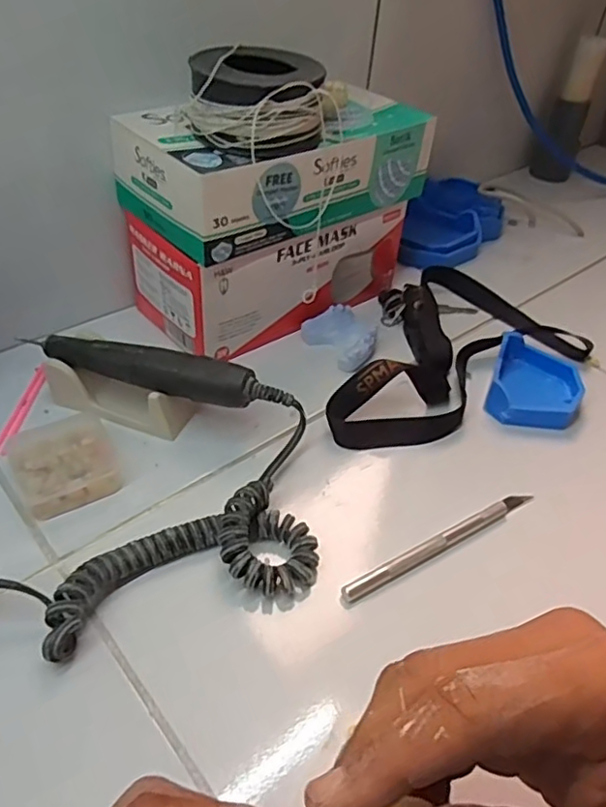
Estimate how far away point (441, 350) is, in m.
0.45
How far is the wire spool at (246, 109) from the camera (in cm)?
38.0
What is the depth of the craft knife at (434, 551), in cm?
33.9
